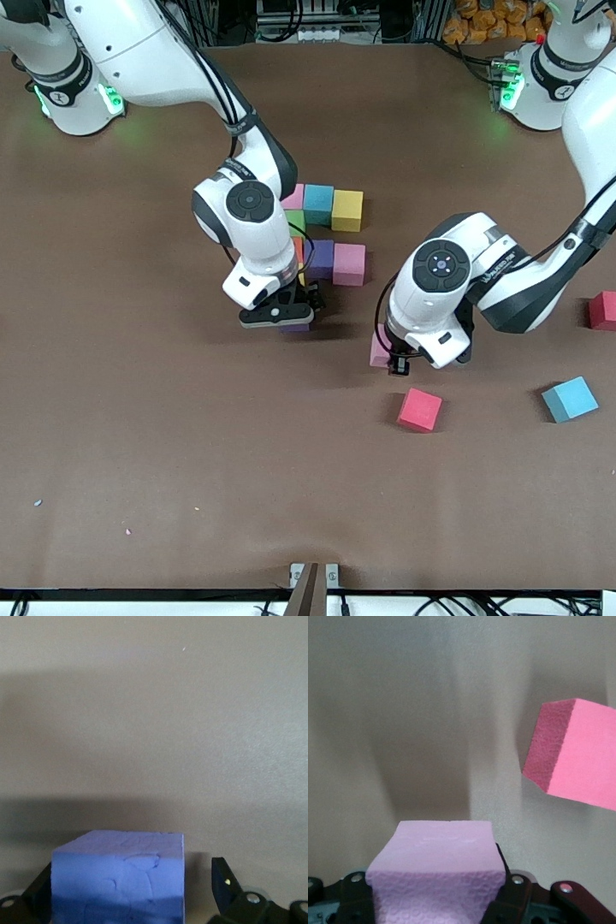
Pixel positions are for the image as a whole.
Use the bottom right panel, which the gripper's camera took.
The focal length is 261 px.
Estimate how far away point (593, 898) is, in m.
0.101
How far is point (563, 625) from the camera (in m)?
0.195
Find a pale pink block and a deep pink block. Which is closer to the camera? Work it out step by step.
Pale pink block: at (434, 869), depth: about 10.9 cm
Deep pink block: at (595, 756), depth: about 15.3 cm
Compare the depths: 10.9 < 15.3
Answer: pale pink block
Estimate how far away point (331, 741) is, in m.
0.208
